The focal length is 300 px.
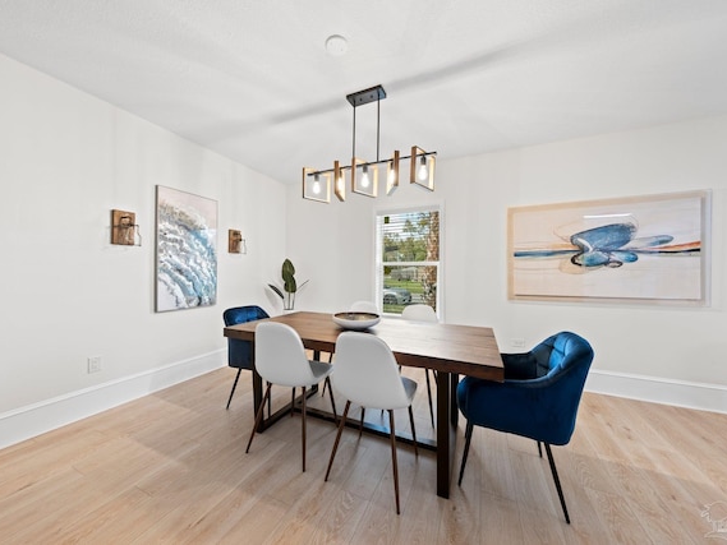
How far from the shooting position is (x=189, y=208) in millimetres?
3118

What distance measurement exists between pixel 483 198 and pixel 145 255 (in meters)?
3.47

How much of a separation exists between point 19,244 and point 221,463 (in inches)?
77.9

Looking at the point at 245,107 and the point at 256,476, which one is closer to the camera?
the point at 256,476

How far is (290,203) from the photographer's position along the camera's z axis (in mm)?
4557

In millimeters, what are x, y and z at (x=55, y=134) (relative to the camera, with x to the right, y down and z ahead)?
(-2219, -996, 2168)

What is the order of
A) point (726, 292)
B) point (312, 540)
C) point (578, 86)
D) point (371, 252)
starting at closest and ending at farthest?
point (312, 540) < point (578, 86) < point (726, 292) < point (371, 252)

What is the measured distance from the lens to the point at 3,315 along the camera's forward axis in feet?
6.40

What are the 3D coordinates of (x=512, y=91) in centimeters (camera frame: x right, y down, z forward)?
(109, -132, 218)

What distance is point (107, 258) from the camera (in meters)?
2.50

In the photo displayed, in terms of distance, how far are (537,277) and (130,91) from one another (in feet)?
12.9

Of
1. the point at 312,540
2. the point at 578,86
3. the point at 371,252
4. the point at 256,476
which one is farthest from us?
the point at 371,252

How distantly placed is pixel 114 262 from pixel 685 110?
4.87 m

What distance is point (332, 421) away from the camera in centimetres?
226

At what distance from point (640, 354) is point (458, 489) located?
237 centimetres

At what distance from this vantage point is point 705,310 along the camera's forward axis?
2.56m

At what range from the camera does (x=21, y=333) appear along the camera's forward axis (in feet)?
6.65

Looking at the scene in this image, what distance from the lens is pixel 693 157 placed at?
2582mm

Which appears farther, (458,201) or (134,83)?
(458,201)

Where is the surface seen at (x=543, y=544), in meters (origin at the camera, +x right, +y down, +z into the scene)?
(0.78, 1.17, 1.29)

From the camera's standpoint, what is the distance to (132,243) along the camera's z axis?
103 inches

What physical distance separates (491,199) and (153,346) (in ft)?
12.3

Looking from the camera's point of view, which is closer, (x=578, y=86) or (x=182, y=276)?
(x=578, y=86)
